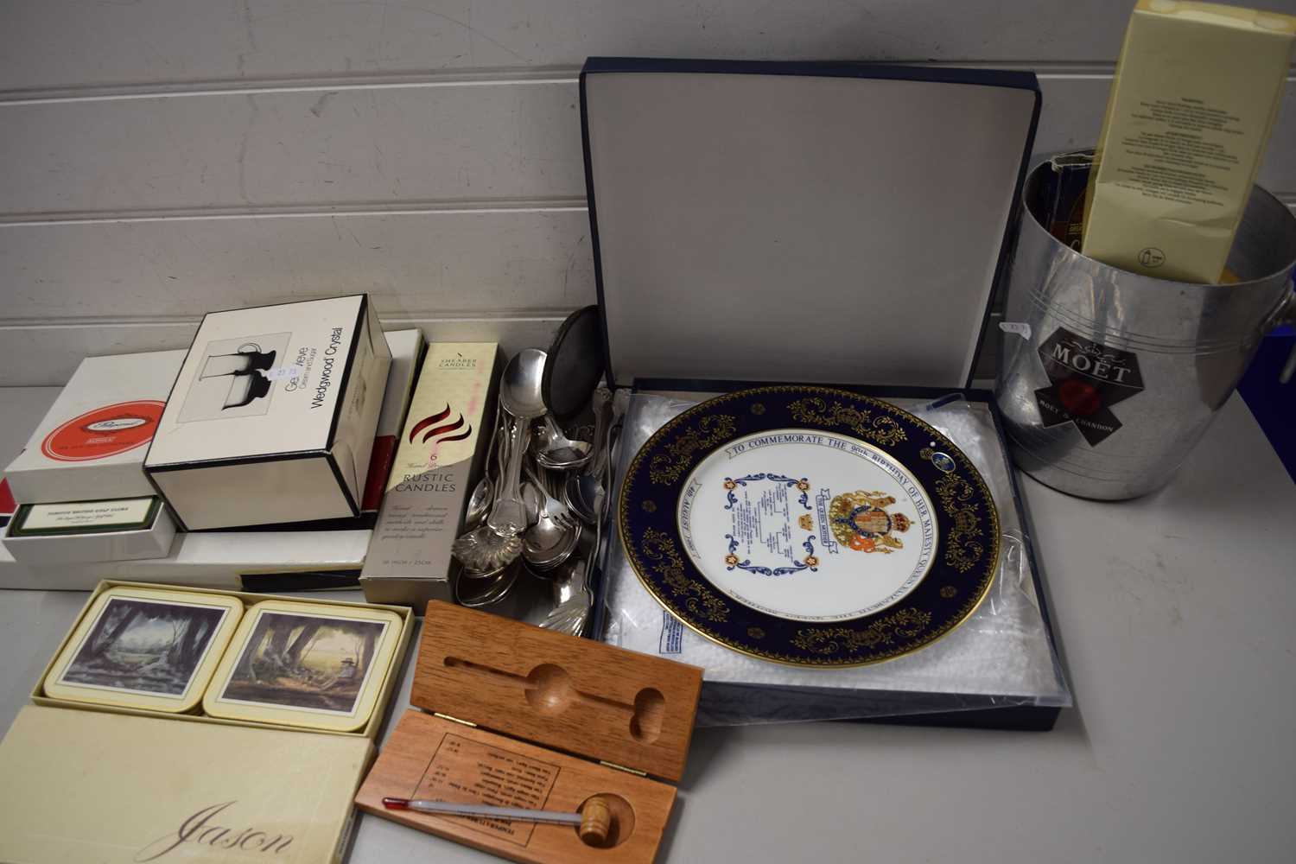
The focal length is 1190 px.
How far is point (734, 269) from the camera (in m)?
0.854
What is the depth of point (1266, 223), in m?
0.773
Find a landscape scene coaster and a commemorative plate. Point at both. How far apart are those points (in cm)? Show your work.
Landscape scene coaster: pixel (145, 648), depth: about 78.5 cm
Commemorative plate: pixel (810, 526), depth: about 81.0 cm
Offset in the image plane: about 45.1 cm
Depth offset = 81.0 - 78.5 = 2.5 cm
Total distance = sqrt(offset in the image plane^2 + depth offset^2) = sqrt(45.1^2 + 2.5^2) = 45.2 cm
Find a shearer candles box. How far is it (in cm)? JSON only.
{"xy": [433, 474], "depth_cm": 83.4}
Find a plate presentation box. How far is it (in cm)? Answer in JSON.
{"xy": [809, 275], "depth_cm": 85.3}
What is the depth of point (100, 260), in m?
0.914
